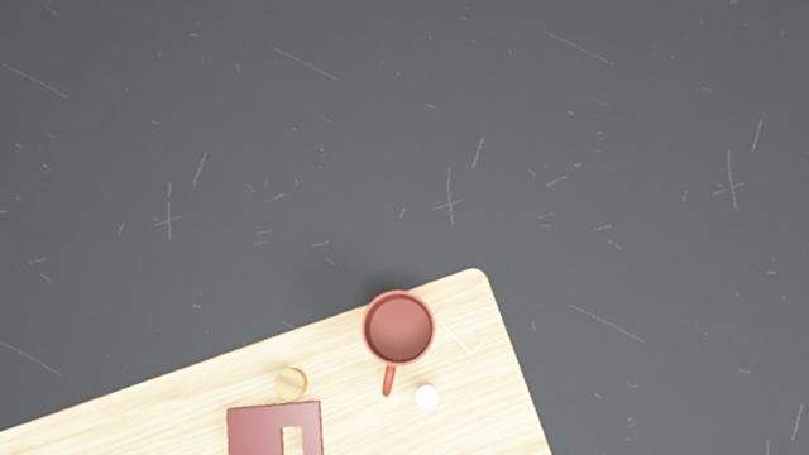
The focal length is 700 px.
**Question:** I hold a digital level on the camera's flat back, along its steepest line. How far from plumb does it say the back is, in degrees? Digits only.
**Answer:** 81

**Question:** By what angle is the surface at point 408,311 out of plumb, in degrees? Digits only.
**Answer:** 90

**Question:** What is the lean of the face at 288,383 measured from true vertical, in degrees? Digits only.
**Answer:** 90

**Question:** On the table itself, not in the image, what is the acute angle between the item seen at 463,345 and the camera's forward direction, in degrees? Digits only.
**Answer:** 40

